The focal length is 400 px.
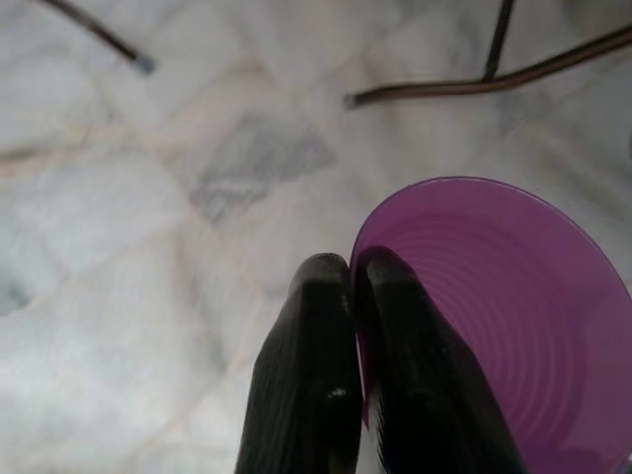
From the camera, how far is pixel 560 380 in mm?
111

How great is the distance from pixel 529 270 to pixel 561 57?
0.517 m

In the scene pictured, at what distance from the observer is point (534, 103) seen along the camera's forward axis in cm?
79.6

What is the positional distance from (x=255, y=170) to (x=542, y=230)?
2.015ft

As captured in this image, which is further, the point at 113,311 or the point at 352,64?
the point at 352,64

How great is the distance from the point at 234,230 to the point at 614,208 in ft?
2.402

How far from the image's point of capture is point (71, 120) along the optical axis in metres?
0.735

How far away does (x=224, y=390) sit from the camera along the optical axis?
0.610 m

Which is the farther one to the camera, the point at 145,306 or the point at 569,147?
the point at 569,147

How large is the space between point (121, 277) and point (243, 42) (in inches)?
19.62

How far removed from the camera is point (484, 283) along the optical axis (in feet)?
0.421

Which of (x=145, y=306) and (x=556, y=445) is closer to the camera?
(x=556, y=445)

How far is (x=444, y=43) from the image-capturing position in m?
0.797

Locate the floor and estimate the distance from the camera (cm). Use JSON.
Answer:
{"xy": [148, 198], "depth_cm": 67.9}

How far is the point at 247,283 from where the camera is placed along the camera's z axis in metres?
0.648

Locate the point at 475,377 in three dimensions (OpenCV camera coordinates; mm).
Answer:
(24, 22, 62)

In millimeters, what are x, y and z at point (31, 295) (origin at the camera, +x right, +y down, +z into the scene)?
(-456, 93, 634)

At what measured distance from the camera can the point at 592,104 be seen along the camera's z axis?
0.805 m
